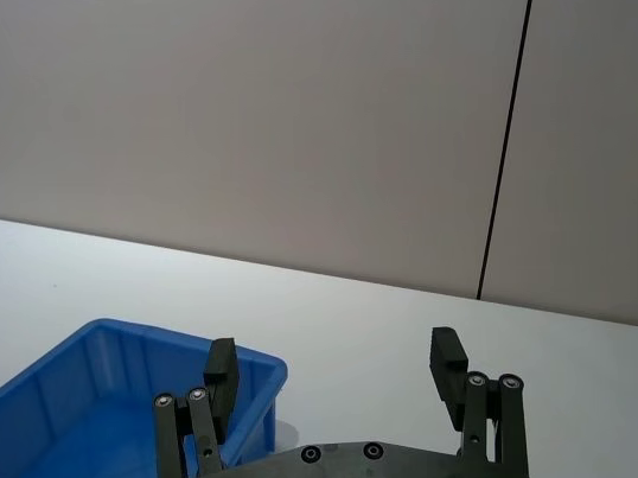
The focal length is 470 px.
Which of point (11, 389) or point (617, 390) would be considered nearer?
point (11, 389)

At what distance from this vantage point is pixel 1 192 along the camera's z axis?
741 millimetres

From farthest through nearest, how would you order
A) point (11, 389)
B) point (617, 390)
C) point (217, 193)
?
point (217, 193) > point (617, 390) > point (11, 389)

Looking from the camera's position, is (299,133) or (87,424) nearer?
(87,424)

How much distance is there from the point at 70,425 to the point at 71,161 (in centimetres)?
43.1

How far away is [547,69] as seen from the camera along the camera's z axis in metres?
0.454

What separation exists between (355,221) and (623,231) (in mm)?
294

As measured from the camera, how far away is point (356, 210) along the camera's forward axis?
0.577m

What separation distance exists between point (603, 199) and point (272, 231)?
1.275ft

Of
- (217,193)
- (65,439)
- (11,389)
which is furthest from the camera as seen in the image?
(217,193)

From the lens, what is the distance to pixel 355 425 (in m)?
0.391

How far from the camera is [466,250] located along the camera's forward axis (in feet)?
1.822

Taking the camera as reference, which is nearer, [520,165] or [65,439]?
[65,439]

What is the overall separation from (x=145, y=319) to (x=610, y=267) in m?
0.516

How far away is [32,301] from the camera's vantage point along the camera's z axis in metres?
0.543

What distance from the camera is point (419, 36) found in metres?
0.478

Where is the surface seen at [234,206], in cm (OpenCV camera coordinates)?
(-11.3, -4.3, 62.6)

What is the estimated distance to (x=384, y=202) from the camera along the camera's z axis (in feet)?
1.842

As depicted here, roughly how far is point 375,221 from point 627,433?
1.059 feet

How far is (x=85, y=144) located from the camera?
2.147 feet

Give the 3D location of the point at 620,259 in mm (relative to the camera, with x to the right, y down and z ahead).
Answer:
(329, 22, 504)

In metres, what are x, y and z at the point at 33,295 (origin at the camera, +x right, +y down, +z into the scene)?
(-0.338, 0.068, 0.553)

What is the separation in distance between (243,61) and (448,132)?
9.86 inches
